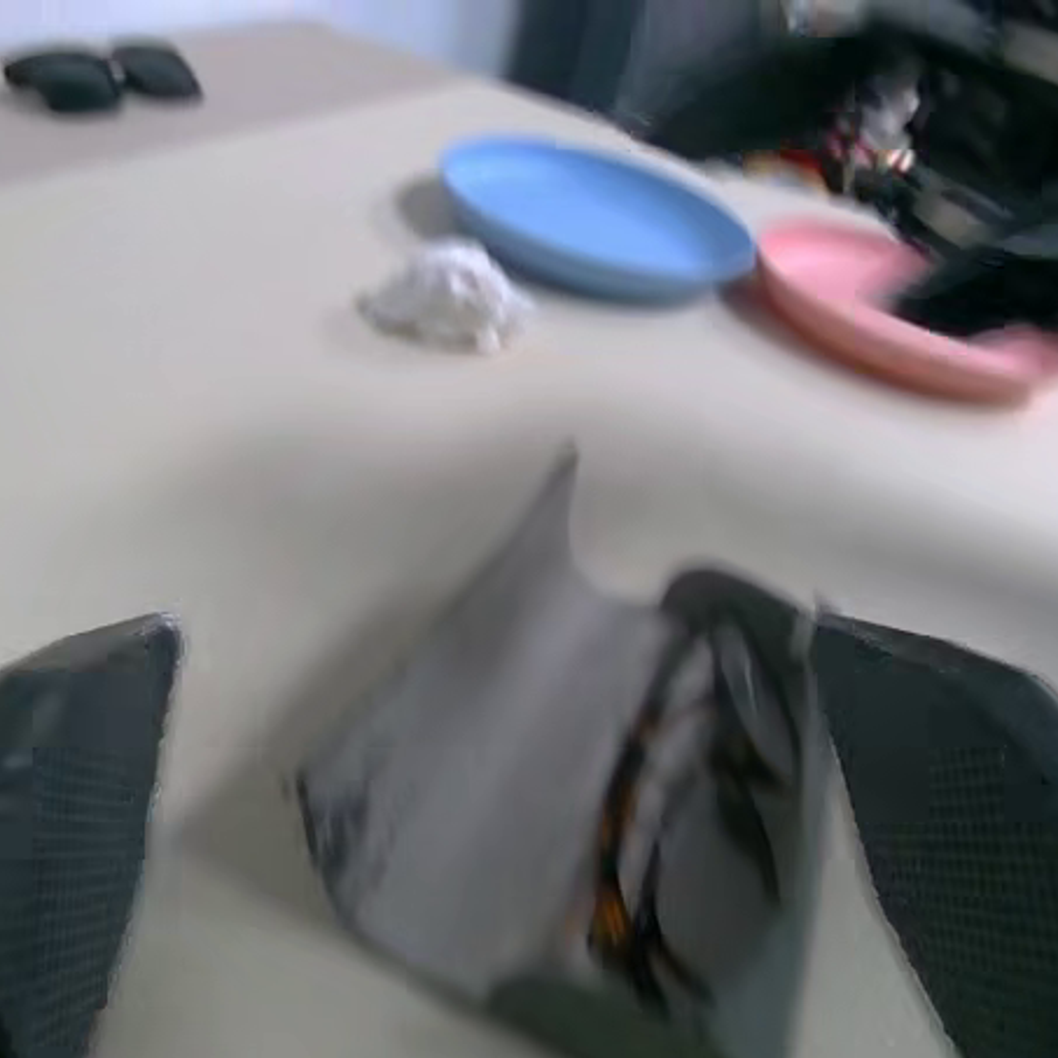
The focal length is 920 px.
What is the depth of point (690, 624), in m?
0.263
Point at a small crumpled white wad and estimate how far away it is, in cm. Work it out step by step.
Position in the image: (444, 297)
Opposite edges: (404, 264), (492, 352)
Apparent size = √((492 − 404)² + (352 − 264)²) = 124 px
Physical size ≈ 5.4 cm
Distance from the camera = focal length × physical size ÷ apparent size = 920 × 5.4 ÷ 124 = 40.1 cm
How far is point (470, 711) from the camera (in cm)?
24.9
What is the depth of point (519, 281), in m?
0.479
